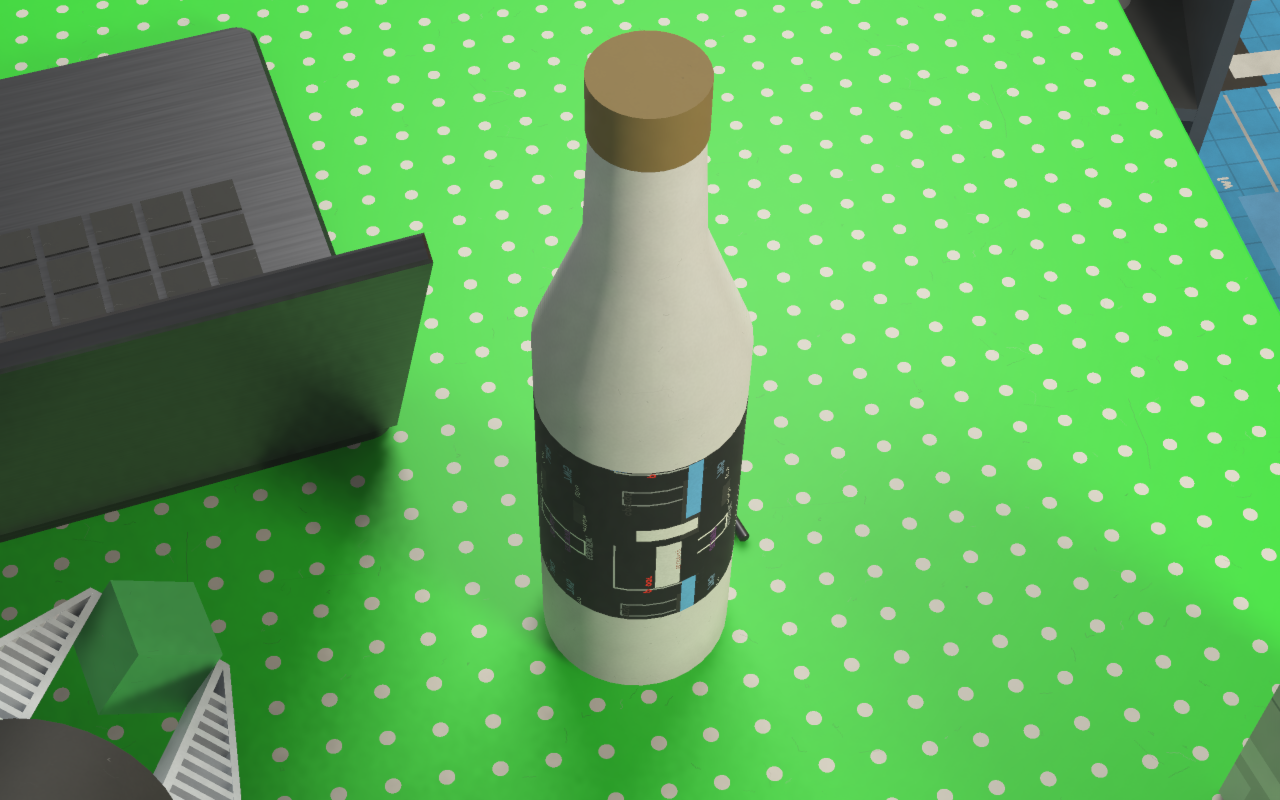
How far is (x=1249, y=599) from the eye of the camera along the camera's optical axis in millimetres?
621

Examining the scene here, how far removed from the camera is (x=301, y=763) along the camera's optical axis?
579mm

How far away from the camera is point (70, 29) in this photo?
2.571ft

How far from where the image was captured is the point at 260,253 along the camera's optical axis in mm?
692

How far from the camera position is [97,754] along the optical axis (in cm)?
42.1

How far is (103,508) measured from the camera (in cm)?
63.0

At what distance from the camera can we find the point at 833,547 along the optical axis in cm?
63.1

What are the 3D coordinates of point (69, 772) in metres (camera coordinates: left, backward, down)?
(0.125, -0.414, 0.082)

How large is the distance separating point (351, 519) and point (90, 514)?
87 mm

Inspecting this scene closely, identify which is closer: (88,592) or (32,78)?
(88,592)

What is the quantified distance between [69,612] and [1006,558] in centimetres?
30.7

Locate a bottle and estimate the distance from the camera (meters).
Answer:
(641, 380), 0.482 meters

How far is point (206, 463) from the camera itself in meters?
0.61

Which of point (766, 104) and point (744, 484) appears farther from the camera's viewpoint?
point (766, 104)

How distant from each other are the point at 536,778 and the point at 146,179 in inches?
11.33

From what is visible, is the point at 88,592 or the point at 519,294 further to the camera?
the point at 519,294

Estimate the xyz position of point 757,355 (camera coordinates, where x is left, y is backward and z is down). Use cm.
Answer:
(-4.3, -68.2, -1.6)

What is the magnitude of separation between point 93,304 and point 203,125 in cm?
9.7
